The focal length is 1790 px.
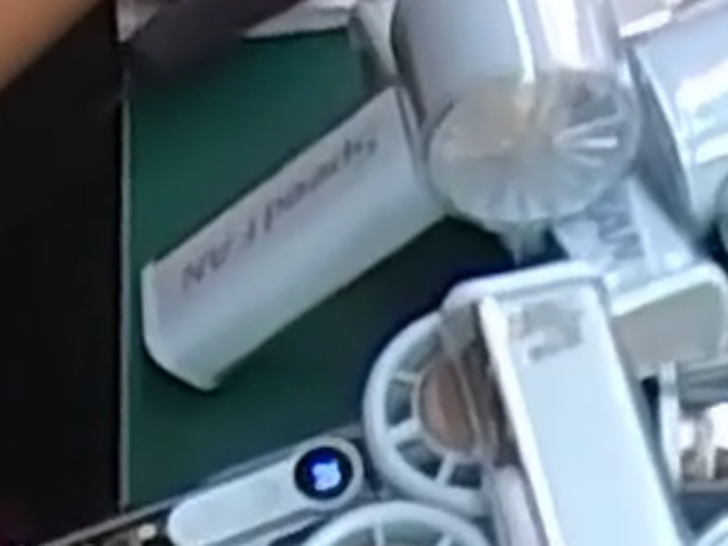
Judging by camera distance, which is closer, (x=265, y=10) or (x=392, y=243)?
(x=392, y=243)

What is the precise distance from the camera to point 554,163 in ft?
1.500

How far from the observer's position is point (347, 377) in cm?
49.8

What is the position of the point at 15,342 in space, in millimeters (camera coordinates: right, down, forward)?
(-147, 29, 752)

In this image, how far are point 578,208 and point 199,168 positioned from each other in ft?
0.552

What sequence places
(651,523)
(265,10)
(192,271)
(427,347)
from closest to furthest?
(651,523) < (427,347) < (192,271) < (265,10)

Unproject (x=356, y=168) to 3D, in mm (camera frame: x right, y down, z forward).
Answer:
(-2, -28, 474)

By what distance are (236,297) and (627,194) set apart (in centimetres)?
11.0

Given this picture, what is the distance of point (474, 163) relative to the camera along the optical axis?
1.492 ft

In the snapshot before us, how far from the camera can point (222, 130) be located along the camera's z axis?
589mm

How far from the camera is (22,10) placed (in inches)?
22.13

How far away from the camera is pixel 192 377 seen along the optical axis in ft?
1.659

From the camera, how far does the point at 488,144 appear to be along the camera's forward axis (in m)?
0.441

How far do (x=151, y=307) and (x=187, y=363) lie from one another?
0.062ft

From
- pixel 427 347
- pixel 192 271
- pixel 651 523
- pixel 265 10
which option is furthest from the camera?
pixel 265 10

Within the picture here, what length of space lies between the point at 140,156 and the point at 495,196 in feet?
0.550

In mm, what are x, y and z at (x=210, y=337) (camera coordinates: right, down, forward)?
(-43, 18, 500)

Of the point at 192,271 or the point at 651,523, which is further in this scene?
the point at 192,271

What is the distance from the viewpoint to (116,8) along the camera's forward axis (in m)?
0.596

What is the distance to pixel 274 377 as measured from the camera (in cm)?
50.1

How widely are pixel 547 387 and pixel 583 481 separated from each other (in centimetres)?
2.4

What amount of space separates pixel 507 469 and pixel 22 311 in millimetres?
382
